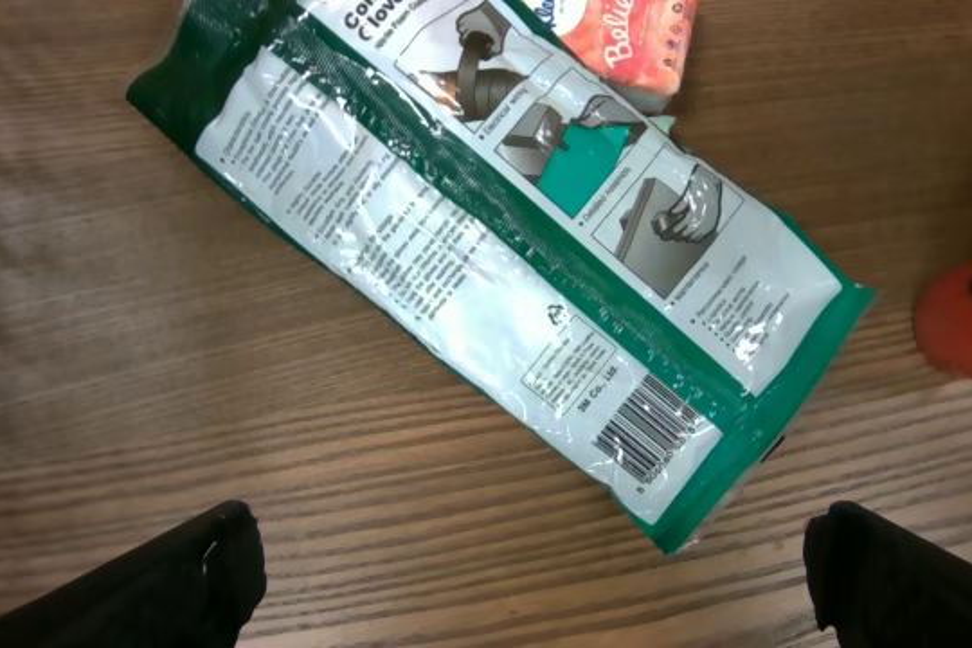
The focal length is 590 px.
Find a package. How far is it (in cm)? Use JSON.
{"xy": [596, 278], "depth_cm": 22.2}
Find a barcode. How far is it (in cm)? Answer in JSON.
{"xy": [652, 425], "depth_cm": 23.1}
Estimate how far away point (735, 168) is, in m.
0.279
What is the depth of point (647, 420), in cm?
23.1
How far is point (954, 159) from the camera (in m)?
0.297
